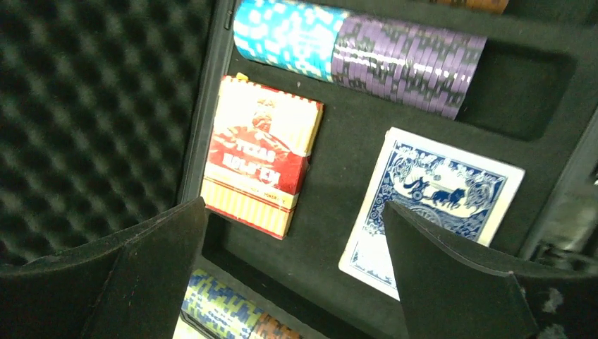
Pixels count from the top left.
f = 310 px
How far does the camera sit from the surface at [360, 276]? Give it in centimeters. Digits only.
18.0
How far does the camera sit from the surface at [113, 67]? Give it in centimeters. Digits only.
20.5
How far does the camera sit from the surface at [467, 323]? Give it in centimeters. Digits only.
7.3
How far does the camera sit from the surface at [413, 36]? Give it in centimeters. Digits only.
14.4
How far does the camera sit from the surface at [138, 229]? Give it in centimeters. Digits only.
10.3
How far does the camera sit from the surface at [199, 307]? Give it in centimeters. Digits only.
23.2
